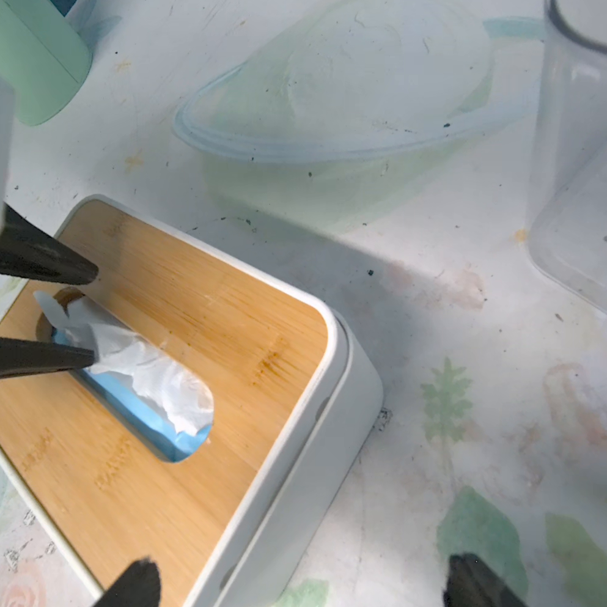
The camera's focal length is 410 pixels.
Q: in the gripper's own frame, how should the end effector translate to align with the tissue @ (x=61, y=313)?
104 millimetres left, then 15 millimetres up

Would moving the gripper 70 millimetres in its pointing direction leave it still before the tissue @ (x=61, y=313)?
yes

